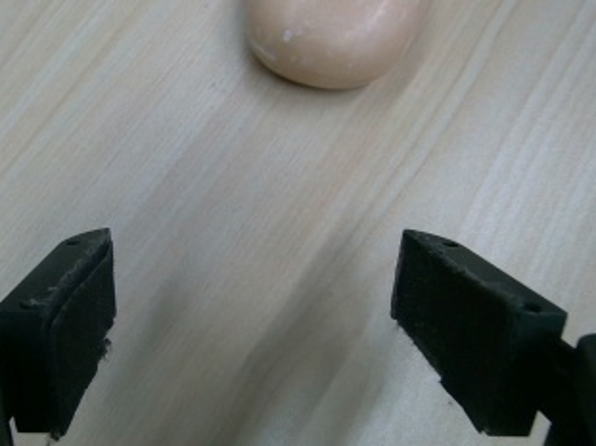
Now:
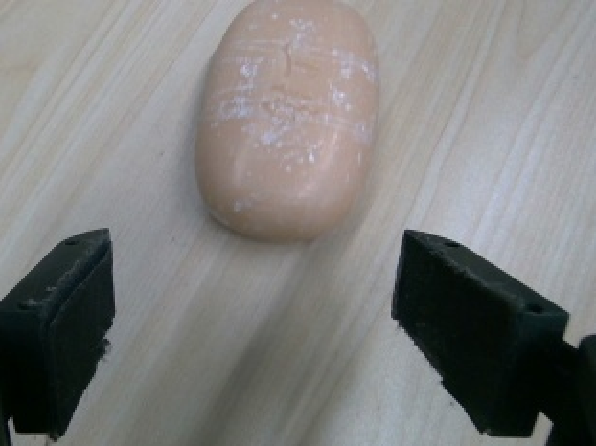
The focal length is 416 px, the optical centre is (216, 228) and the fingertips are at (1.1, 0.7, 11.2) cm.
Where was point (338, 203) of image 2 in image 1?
[391, 41]
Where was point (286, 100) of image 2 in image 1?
out of view
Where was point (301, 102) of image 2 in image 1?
out of view
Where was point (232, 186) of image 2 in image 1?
[286, 10]
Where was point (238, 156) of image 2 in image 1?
out of view
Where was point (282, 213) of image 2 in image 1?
[334, 43]
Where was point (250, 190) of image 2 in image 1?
[303, 16]
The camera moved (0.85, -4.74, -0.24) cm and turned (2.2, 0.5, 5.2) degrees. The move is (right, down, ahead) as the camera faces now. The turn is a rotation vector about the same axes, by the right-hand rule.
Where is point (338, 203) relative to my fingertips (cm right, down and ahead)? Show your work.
Match in image 1: (391, 41)
Lens distortion: small
Corrected for the turn = (391, 41) rotated by (-2.2, -0.5, -5.2) degrees = (367, 46)
Parallax in y = 46 − 203 = -157 px
Pixels from centre = 46 − 228 = -182 px
Depth = (focal length × move down − pixels from centre × move ahead) ÷ parallax = (416 × (-4.74) − (-182) × (-0.24)) ÷ (-157) = (-1971.84 − 43.68) ÷ (-157) = -2015.52 ÷ (-157) = 12.8 cm
Right of the camera = (x − centre x) × depth ÷ focal length = (338 − 216) × 12.8 ÷ 416 = 3.8 cm
Down from the camera = (y − centre y) × depth ÷ focal length = (203 − 228) × 12.8 ÷ 416 = -0.8 cm
Offset = (right, down, depth) − fingertips = (3.8, -0.8, 12.8) − (1.1, 0.7, 11.2) = (2.7, -1.5, 1.6) cm
If I closed now, would that point be between the fingertips? no
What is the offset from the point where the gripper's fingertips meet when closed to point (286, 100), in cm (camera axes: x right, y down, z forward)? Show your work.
Match in image 1: out of view, so can't triangulate
Estimated depth ≈ 12.9 cm
Right of the camera = (x − centre x) × depth ÷ focal length = (286 − 216) × 12.9 ÷ 416 = 2.2 cm
Down from the camera = (y − centre y) × depth ÷ focal length = (100 − 228) × 12.9 ÷ 416 = -4.0 cm
Offset = (right, down, depth) − fingertips = (2.2, -4.0, 12.9) − (1.1, 0.7, 11.2) = (1.1, -4.7, 1.7) cm
If I closed now, would that point be between the fingertips? no
